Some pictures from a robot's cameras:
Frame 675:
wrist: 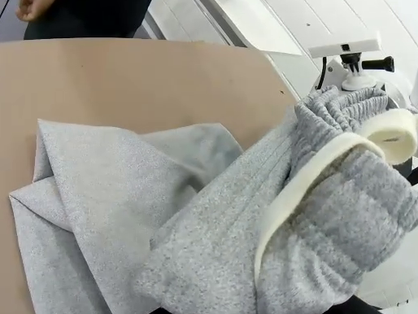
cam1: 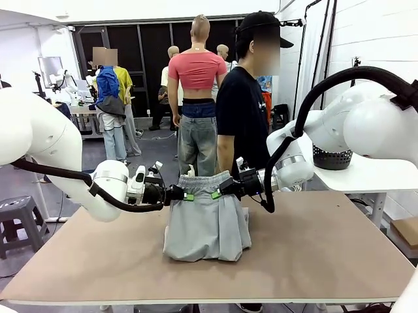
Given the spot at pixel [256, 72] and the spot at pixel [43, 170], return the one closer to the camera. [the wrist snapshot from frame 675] The spot at pixel [43, 170].
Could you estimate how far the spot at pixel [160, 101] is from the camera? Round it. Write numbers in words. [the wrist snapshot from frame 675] Thirty-six centimetres.
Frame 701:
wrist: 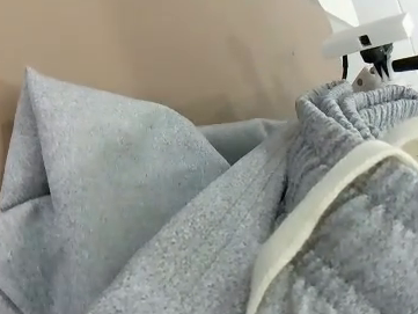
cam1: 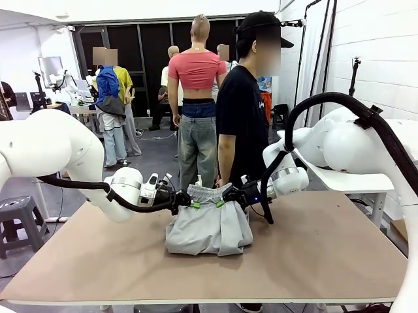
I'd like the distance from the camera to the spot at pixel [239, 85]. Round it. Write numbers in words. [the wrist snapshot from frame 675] Fifty-four centimetres.
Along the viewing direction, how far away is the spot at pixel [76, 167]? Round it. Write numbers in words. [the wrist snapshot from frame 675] Twenty-three centimetres.
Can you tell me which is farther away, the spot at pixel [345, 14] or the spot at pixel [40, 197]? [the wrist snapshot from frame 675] The spot at pixel [345, 14].
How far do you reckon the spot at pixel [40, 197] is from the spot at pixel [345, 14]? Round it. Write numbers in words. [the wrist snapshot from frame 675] One hundred seventy centimetres.
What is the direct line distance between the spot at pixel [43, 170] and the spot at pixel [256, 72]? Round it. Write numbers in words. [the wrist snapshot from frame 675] Fifty-three centimetres.
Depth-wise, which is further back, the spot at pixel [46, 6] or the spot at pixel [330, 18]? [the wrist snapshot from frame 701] The spot at pixel [330, 18].
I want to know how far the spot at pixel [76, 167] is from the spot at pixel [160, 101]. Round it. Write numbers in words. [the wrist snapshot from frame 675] Sixteen centimetres.
